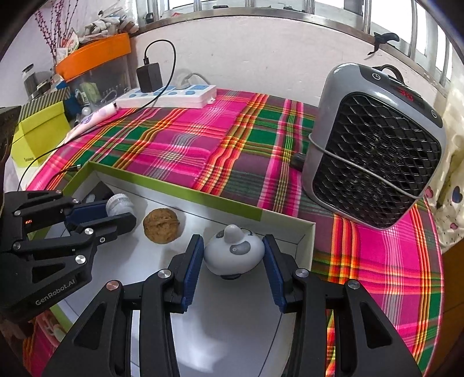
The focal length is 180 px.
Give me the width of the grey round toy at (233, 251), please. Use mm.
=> Around 37mm.
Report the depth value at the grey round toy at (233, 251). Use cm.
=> Around 10.5cm.
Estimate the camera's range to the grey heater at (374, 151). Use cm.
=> Around 9.1cm.
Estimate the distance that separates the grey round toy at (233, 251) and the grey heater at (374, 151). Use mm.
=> Around 117mm.
